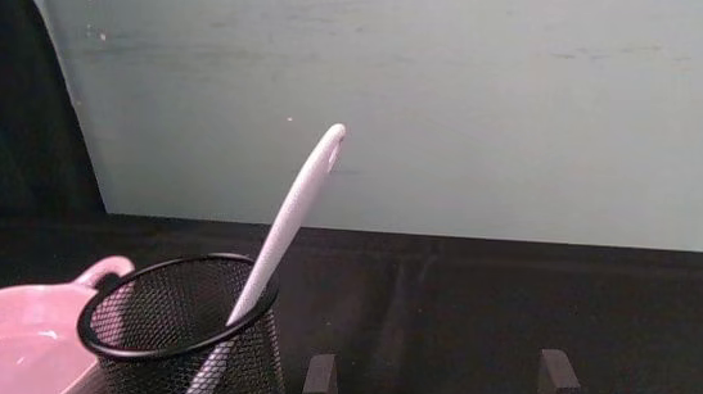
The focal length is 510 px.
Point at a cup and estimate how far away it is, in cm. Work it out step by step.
Position in the image: (135, 388)
Endpoints: (107, 381), (280, 368)
Size in pixels = sqrt((280 - 107)^2 + (381 - 368)^2) = 173 px
True size: about 7.9 cm
Distance = focal length * true size / size in pixels = 510 * 7.9 / 173 = 23.3 cm
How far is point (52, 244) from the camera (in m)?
0.529
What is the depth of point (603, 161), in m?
0.761
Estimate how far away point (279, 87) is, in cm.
82.3
